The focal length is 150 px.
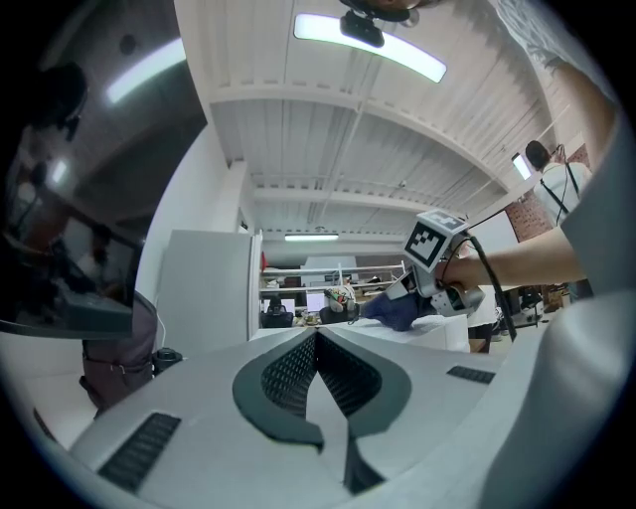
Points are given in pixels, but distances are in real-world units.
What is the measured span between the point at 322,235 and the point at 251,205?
5.188ft

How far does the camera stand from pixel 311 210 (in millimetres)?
3107

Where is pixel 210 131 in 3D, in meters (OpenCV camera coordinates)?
(-1.020, -1.160, 1.010)

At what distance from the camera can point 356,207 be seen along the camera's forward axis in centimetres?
310.7

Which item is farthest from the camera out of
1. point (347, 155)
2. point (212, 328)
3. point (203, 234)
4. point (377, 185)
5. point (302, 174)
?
point (377, 185)

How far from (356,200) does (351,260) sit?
2314 millimetres

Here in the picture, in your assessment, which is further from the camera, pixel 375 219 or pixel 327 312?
pixel 375 219

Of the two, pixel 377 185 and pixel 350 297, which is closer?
pixel 350 297

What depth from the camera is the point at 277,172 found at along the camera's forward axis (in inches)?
82.29

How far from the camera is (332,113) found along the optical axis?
1334 mm

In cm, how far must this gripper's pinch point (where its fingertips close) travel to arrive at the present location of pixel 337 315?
180.6

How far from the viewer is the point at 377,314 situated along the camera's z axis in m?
0.29

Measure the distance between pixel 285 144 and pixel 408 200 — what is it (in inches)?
112.08

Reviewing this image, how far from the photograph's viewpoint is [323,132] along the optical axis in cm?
156.1

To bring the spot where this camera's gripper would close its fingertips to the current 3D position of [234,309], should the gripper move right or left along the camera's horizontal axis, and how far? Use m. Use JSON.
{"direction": "left", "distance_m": 0.434}

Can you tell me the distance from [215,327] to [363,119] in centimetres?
237.5

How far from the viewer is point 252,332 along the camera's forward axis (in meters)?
0.68

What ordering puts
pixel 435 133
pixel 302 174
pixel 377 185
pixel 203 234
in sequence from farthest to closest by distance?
pixel 377 185 → pixel 302 174 → pixel 435 133 → pixel 203 234

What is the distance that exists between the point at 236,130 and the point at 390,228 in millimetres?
4212

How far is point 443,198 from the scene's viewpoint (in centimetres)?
286.1

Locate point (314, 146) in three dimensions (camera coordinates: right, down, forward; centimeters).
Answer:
(-3.4, -141.2, 174.5)

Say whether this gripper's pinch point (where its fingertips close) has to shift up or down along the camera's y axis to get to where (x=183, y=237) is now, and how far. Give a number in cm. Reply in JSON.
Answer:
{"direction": "up", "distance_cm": 14.5}

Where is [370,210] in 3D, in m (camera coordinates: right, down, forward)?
(1.211, -0.976, 3.245)

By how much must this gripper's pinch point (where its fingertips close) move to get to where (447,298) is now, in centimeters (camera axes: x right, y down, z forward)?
(19.5, 1.8, 7.4)

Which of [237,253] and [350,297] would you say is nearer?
[237,253]

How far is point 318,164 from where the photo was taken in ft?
6.69

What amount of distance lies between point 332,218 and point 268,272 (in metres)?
1.99
